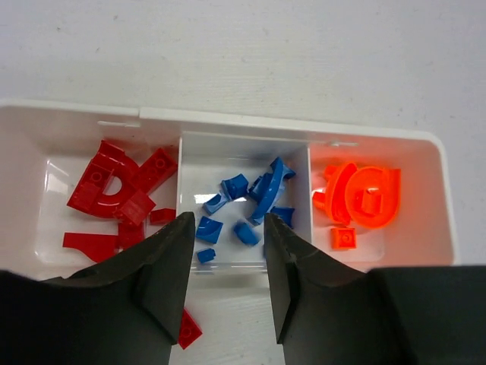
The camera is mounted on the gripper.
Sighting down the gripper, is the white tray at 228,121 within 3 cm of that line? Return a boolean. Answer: True
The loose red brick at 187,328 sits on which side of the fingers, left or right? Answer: left
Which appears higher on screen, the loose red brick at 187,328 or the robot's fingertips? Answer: The robot's fingertips
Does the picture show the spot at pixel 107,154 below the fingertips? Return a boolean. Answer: False
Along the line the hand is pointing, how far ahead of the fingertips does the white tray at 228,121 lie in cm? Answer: 5.9
